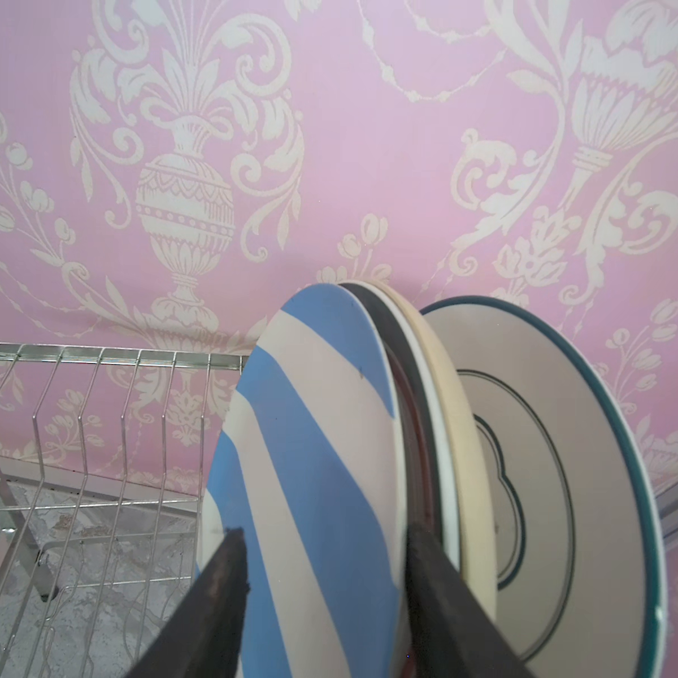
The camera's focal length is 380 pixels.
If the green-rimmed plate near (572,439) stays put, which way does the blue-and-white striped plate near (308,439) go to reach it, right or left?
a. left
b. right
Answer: b. right
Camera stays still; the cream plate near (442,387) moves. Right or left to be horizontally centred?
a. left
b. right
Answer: a. left
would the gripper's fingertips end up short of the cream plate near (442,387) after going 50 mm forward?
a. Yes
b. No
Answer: b. No
